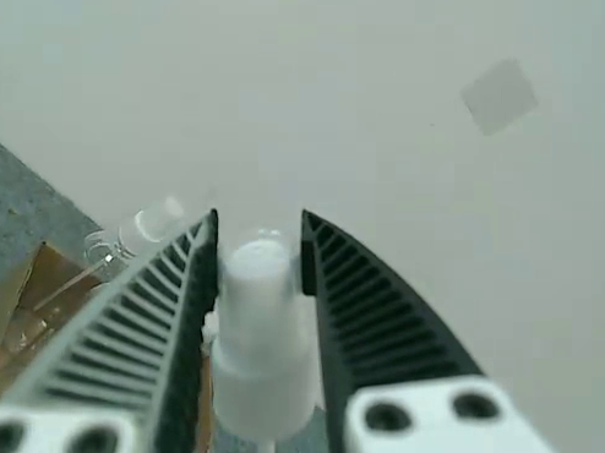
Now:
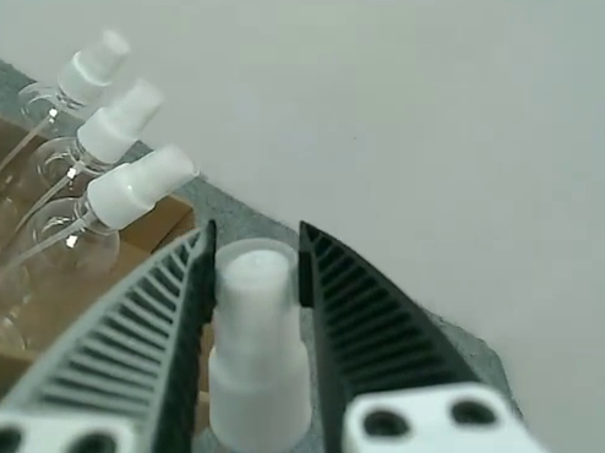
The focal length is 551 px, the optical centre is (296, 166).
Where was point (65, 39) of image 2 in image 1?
[124, 185]
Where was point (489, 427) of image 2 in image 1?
on the gripper
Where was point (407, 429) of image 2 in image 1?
on the gripper
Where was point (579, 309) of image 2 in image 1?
out of view
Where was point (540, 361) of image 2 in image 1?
out of view
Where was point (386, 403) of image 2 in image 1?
on the gripper
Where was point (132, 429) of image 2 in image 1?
on the gripper
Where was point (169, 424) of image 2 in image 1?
on the gripper
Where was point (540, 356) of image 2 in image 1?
out of view
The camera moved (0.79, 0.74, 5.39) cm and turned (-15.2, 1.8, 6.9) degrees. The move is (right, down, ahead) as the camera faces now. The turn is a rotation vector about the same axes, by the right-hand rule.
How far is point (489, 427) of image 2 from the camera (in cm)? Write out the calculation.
In image 1: it moves with the camera, so can't triangulate
Depth by eye ~ 7.2 cm
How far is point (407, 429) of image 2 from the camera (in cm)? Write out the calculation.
In image 1: it moves with the camera, so can't triangulate
Depth by eye ~ 7.3 cm
